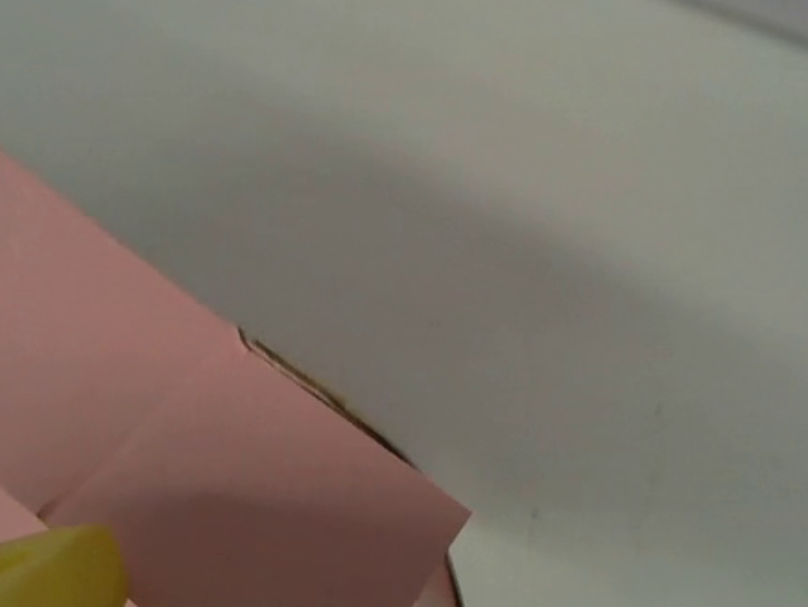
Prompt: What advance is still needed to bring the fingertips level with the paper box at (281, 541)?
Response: 6 mm.

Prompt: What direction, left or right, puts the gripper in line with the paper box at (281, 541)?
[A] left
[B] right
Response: [A] left

